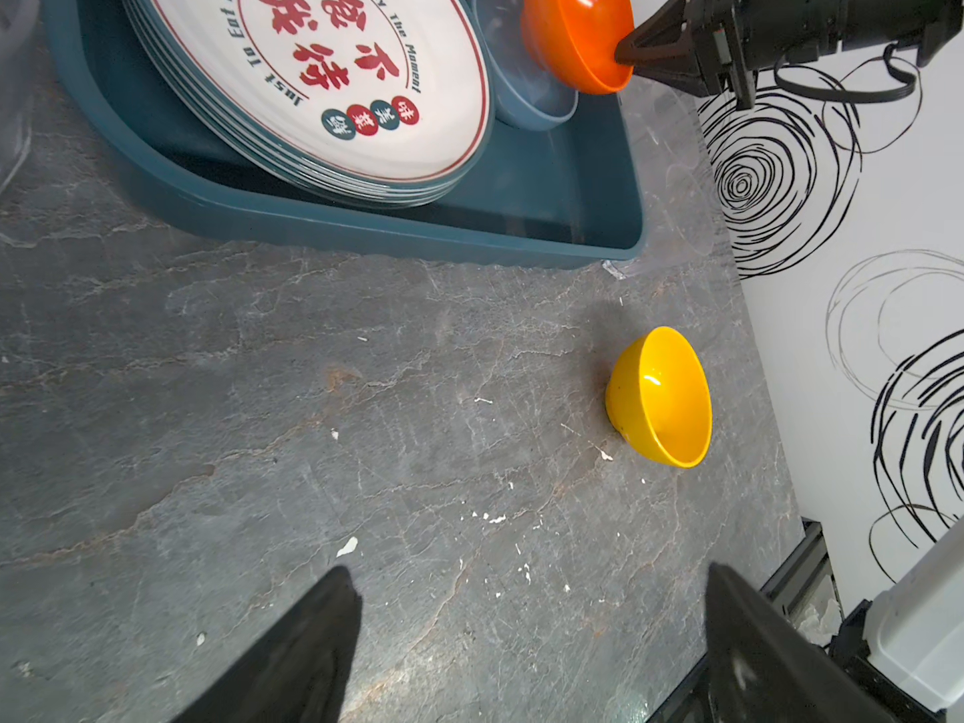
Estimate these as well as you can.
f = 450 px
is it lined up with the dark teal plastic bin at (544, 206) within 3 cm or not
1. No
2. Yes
2
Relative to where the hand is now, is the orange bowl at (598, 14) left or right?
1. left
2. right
2
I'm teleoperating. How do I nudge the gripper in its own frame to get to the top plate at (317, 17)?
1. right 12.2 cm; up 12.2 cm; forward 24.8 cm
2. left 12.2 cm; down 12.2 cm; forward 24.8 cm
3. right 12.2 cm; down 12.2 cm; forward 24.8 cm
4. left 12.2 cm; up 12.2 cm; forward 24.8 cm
4
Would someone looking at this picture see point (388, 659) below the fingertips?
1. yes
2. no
1
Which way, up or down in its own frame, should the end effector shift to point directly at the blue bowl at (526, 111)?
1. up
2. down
1
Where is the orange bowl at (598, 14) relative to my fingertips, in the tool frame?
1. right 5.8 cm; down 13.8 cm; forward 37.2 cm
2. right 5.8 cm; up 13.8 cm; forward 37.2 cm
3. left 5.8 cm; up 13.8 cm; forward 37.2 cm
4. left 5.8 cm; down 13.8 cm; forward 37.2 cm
2
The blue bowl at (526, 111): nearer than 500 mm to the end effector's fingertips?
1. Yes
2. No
1
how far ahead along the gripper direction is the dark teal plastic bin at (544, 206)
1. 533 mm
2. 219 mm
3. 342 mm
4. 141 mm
3
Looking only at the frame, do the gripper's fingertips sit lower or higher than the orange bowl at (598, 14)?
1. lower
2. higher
1
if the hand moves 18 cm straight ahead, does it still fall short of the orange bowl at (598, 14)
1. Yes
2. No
1
